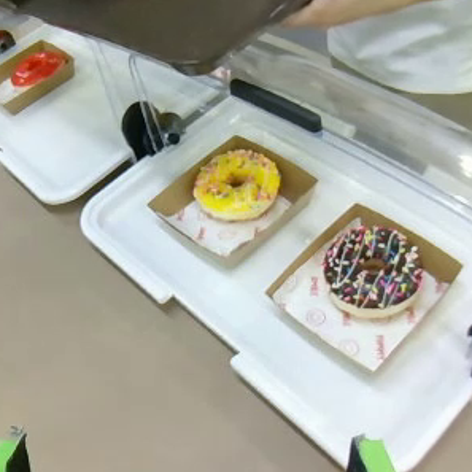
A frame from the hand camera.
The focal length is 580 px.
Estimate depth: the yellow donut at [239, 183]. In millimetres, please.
622mm.

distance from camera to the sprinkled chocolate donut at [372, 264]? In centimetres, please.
49.9cm.

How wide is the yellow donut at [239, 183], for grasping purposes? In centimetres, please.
9.0cm.

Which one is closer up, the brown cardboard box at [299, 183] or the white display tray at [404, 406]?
The white display tray.

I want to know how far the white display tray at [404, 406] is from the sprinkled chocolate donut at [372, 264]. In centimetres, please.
13.1cm.

